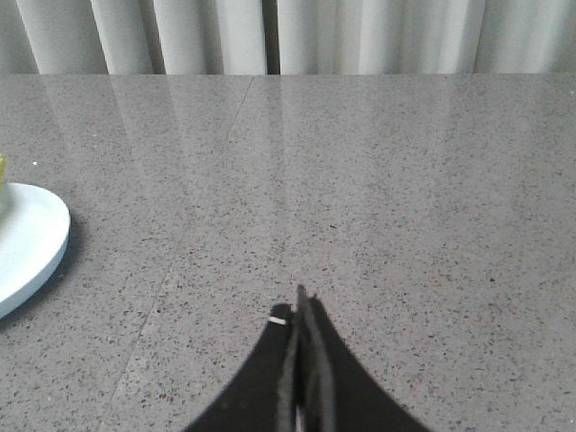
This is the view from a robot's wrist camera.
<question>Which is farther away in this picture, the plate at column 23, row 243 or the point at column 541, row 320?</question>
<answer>plate at column 23, row 243</answer>
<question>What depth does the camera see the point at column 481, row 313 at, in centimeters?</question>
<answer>31.1</answer>
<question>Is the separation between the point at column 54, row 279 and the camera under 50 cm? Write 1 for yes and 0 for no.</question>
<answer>1</answer>
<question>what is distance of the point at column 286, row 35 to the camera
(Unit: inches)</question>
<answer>26.5</answer>
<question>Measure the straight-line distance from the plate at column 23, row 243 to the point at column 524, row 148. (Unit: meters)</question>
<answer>0.477</answer>
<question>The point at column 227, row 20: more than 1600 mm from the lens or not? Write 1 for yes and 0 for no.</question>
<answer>0</answer>
